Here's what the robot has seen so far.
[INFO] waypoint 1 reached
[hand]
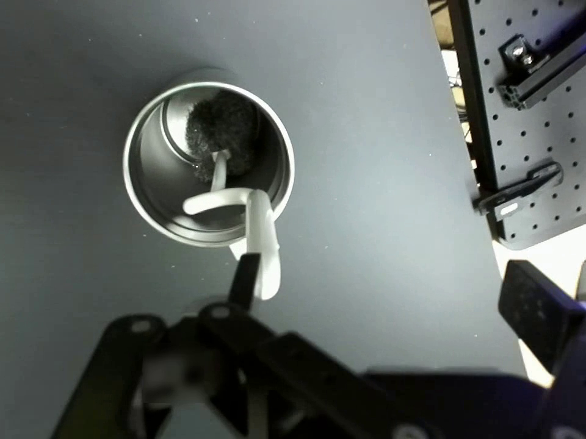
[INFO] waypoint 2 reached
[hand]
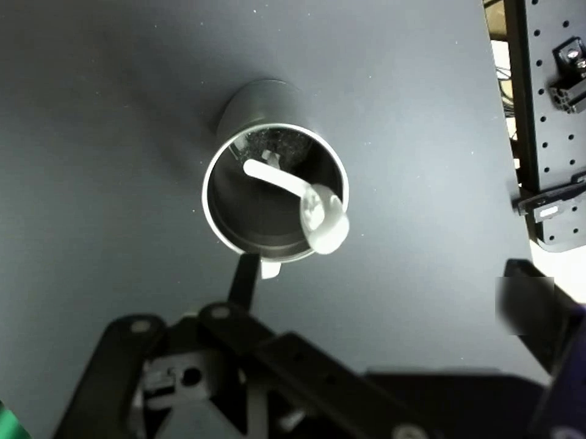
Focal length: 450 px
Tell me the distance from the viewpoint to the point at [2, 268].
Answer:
51.6 centimeters
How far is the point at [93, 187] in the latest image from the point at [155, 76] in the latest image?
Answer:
13.9 centimeters
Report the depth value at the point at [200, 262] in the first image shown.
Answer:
48.7 centimeters
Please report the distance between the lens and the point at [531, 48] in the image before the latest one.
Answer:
46.1 centimeters
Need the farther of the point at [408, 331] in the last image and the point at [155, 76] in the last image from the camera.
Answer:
the point at [408, 331] in the last image
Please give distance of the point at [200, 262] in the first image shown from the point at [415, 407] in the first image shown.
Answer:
42.4 centimeters
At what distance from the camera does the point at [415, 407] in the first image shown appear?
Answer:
8.1 centimeters
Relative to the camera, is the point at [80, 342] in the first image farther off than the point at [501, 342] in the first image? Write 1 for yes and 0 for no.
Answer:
0
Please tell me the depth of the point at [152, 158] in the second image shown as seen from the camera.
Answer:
47.8 centimeters
